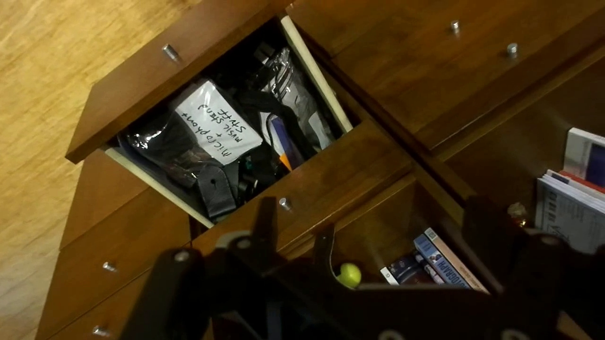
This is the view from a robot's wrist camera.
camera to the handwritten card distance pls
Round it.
50 cm.
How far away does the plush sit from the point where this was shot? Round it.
Plush not visible.
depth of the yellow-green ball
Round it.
51 cm.
